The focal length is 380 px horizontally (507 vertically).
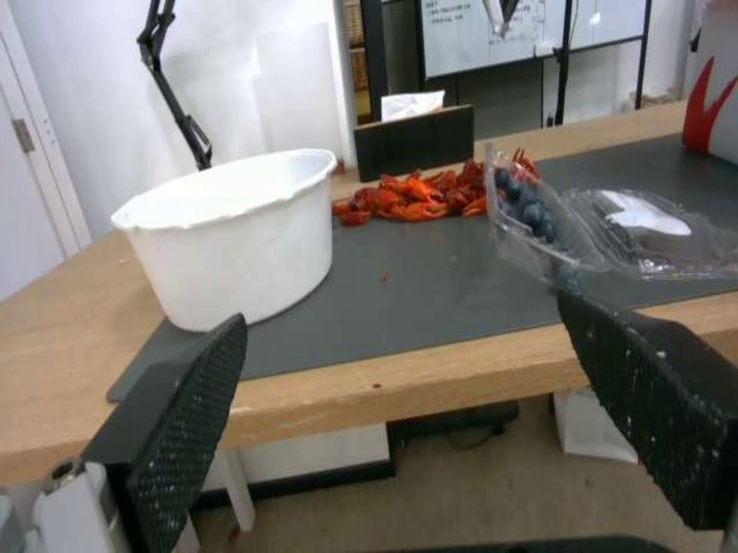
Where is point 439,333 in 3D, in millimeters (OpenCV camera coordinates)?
(62, 32, 305)

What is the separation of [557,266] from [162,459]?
335mm

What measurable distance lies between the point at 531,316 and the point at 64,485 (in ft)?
0.999

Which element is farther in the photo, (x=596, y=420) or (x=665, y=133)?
(x=596, y=420)

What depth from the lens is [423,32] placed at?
2402 millimetres

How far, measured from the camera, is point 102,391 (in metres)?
0.321

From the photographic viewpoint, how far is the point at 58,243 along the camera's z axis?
755 mm

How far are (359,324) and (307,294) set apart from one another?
84 millimetres

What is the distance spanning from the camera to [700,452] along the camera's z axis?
68 millimetres

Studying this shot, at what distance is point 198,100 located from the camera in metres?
0.872

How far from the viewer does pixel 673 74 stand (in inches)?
99.19

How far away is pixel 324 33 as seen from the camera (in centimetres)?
82.8

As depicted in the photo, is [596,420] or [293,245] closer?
[293,245]

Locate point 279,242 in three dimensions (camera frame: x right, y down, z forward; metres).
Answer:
(-0.078, -0.027, 0.343)

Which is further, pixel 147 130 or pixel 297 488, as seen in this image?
pixel 297 488

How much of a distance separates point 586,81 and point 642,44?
0.348 m

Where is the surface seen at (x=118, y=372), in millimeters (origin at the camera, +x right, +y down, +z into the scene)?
(-225, 63, 340)

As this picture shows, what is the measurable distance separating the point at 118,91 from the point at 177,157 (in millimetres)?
166

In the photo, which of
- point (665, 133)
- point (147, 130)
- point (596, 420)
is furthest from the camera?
point (596, 420)

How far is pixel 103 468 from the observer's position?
0.061m

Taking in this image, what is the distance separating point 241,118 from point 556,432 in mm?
1192

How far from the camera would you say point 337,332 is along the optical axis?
0.332 meters

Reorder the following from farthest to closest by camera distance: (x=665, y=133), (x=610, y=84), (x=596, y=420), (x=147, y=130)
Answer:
1. (x=610, y=84)
2. (x=596, y=420)
3. (x=147, y=130)
4. (x=665, y=133)
